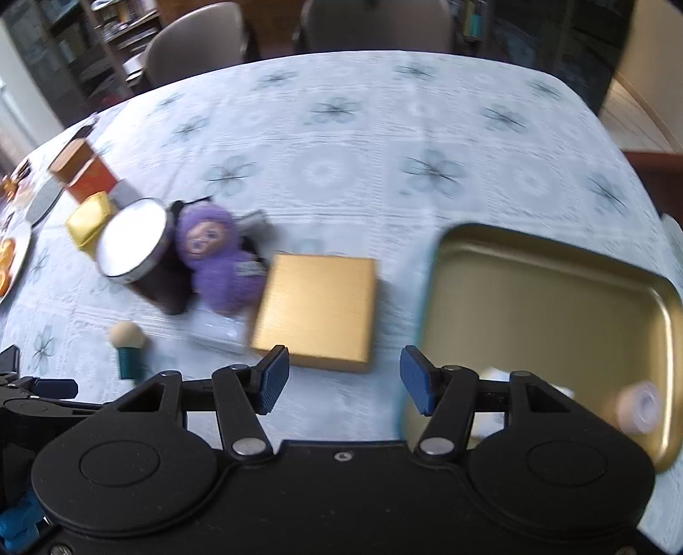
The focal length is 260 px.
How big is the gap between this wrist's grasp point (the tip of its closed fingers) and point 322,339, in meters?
0.048

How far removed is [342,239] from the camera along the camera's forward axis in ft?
0.792

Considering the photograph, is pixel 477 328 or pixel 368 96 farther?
pixel 368 96

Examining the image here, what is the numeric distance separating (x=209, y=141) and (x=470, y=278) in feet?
1.302

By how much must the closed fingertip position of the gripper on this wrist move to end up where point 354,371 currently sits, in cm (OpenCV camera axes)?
(1.0, 3.2, 5.8)

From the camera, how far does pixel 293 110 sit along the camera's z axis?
1.131 feet

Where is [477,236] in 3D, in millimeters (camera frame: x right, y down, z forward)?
(125, -36, 222)

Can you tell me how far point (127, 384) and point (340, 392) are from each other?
8.55 inches

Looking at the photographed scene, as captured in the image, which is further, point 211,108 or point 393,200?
point 211,108

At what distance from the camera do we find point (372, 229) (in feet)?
0.800

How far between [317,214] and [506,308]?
7.65 inches

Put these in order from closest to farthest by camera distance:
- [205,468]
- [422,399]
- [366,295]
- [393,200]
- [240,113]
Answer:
[205,468] < [422,399] < [366,295] < [393,200] < [240,113]

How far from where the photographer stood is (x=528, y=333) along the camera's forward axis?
0.605 ft

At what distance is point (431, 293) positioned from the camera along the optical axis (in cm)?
21.4

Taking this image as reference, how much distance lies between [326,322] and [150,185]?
1.180 ft

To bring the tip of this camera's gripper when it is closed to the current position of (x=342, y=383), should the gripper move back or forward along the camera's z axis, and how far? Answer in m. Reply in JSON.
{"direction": "forward", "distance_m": 0.060}

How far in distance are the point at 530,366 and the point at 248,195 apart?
0.324 metres

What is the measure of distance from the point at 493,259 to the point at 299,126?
29.4 centimetres

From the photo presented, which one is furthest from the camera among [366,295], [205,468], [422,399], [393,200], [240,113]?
[240,113]

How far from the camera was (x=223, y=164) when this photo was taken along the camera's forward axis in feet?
1.043

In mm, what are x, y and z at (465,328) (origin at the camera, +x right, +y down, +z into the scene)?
(101, 41, 197)

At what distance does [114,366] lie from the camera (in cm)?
20.8

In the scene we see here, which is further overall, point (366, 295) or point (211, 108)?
point (211, 108)

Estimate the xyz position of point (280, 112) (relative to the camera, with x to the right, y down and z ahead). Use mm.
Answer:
(-87, -246, 348)

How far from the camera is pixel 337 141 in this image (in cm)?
30.6

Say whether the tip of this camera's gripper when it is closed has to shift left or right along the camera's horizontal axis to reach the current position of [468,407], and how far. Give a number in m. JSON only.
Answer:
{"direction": "right", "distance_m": 0.038}

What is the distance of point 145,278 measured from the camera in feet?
0.590
